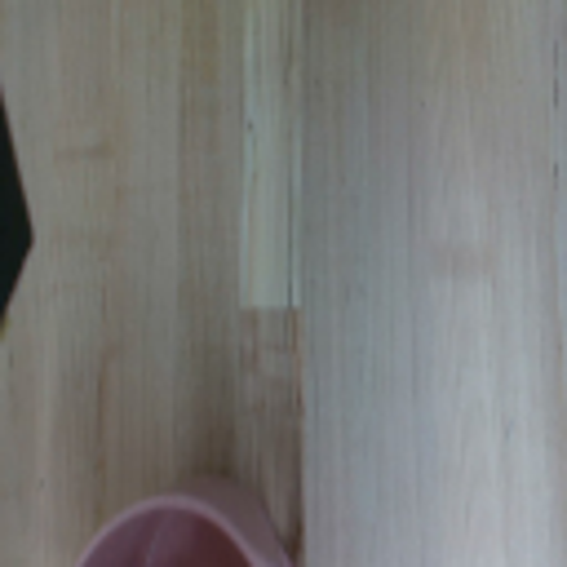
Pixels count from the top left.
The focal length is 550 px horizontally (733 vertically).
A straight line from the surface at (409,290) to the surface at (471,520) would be 86 mm long.
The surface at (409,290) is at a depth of 270 mm.
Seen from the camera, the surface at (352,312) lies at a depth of 272 mm.
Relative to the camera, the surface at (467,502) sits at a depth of 260 mm.
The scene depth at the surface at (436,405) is 264 mm.
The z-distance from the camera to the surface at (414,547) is 260 mm.
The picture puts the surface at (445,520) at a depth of 260 mm.
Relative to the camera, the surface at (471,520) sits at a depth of 259 mm.
